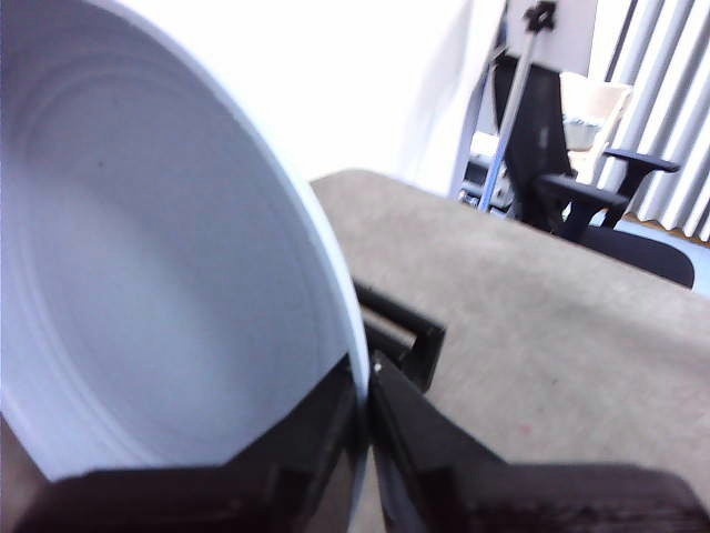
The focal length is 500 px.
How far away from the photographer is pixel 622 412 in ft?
1.729

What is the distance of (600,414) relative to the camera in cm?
51.9

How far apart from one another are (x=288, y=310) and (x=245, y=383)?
0.124 feet

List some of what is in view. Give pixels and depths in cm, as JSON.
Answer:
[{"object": "plate", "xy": [145, 279], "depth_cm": 16.6}]

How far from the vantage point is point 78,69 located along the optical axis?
0.454ft

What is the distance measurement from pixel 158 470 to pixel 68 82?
12.8 cm

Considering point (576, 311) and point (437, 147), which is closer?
point (576, 311)

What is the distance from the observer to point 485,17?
1255 mm

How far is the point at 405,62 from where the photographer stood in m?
1.041

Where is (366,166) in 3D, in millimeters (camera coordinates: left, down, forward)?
(-7, -220, 1092)

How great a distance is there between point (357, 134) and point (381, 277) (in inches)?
16.97

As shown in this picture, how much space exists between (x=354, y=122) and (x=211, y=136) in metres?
0.887

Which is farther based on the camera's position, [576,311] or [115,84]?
[576,311]

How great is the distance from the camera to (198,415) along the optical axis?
0.176m

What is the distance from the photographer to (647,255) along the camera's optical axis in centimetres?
158.0

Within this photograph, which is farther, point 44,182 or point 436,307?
point 436,307

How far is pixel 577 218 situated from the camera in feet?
4.358

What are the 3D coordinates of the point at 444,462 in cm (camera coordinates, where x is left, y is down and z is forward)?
(-1.3, 3.1, 7.9)
